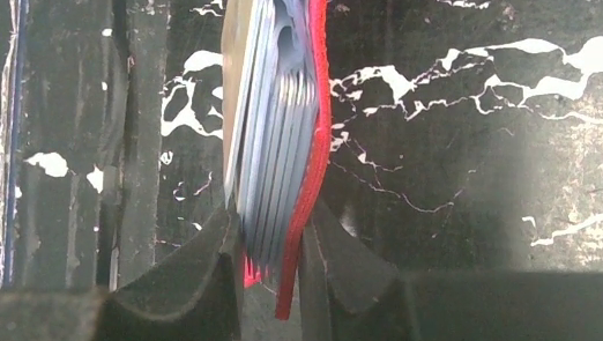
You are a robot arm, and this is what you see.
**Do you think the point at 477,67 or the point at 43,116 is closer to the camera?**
point at 477,67

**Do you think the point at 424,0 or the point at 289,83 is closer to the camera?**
point at 289,83

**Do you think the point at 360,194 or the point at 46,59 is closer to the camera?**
point at 360,194

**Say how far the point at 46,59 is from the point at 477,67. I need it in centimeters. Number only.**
21.6

